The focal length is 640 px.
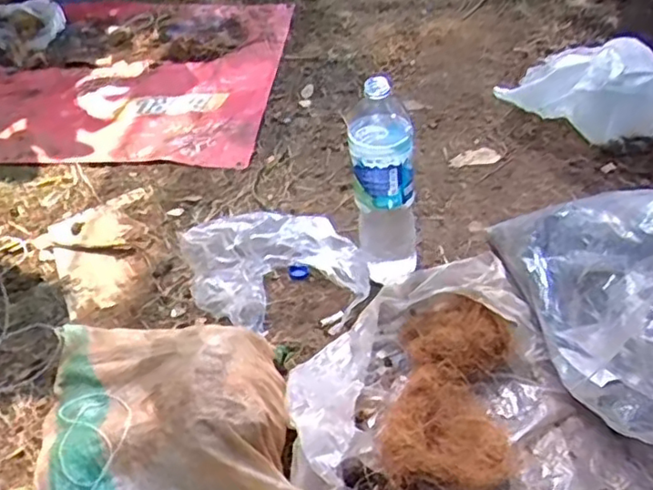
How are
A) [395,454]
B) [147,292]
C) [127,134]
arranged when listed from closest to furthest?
[395,454]
[147,292]
[127,134]

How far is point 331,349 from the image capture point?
86.8cm

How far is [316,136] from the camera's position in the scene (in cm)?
129.4

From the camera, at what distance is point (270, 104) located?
141.6 centimetres

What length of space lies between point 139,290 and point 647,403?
2.322 feet

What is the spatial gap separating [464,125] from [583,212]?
18.65 inches

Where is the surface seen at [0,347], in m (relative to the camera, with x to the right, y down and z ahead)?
(-0.462, 0.145, 0.914)

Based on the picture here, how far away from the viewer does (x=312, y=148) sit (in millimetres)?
1260

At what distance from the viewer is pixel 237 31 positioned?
1722mm

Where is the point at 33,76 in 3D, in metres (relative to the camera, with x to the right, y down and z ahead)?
(-0.724, -0.415, 1.591)

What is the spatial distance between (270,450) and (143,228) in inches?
21.34

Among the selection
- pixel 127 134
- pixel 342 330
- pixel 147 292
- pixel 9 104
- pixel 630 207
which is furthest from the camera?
pixel 9 104

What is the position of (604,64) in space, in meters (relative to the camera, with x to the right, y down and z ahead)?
(0.484, -0.315, 1.125)

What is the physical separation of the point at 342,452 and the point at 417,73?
1.02 meters

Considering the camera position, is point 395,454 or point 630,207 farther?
point 630,207

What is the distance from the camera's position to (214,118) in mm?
1374

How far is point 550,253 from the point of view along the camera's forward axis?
83.9cm

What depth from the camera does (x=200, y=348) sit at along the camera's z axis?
2.403 feet

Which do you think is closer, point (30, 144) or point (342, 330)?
point (342, 330)

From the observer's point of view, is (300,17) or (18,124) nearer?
(18,124)

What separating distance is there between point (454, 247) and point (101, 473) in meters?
0.61

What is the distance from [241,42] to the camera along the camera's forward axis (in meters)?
1.66

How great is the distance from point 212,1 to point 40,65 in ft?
1.70
